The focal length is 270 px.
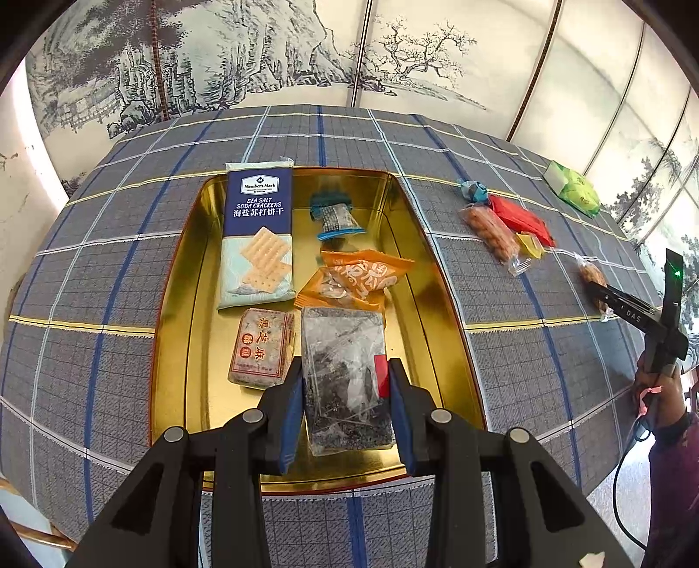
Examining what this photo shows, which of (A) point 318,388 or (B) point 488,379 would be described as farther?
(B) point 488,379

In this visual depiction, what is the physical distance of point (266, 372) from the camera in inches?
5.81

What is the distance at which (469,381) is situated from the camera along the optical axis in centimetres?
13.6

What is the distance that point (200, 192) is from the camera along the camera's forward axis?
0.189 m

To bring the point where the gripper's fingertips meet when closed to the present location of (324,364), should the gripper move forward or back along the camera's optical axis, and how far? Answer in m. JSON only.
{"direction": "back", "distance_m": 0.024}

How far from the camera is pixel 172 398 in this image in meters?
0.129

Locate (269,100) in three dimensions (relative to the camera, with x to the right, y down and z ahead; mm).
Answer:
(-194, -489, 517)

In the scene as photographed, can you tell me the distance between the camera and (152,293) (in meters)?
0.188

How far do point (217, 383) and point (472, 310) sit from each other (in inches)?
8.40

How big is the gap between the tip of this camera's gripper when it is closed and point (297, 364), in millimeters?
30

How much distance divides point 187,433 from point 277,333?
3.85 inches

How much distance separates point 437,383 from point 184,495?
0.167 metres

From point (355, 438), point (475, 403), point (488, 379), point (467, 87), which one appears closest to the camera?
point (355, 438)

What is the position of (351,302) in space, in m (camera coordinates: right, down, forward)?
(0.002, 0.003, 0.187)

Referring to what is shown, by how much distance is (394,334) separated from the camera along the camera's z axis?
202mm

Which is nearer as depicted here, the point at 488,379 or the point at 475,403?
the point at 475,403

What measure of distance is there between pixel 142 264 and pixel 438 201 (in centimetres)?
33.5

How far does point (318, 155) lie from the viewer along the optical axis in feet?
1.075

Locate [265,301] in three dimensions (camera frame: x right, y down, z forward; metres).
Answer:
(-0.060, 0.003, 0.190)

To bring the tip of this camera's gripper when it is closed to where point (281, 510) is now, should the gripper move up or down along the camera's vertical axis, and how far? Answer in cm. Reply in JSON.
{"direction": "down", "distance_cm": 9.6}

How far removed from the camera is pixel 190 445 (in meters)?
0.065

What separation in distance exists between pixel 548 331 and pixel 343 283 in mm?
218

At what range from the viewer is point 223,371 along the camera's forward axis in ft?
0.554

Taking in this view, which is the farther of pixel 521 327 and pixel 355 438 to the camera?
pixel 521 327

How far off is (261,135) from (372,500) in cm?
46.7

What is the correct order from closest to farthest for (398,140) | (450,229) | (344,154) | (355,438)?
(355,438) → (450,229) → (344,154) → (398,140)

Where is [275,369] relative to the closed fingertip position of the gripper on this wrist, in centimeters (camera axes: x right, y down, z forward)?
(-4.2, 0.7, 1.9)
